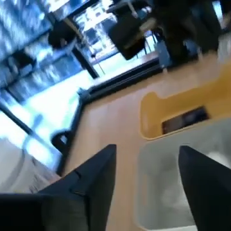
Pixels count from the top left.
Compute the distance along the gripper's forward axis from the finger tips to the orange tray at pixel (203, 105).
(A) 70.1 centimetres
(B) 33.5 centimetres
B
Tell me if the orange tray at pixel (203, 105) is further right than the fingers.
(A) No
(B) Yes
B
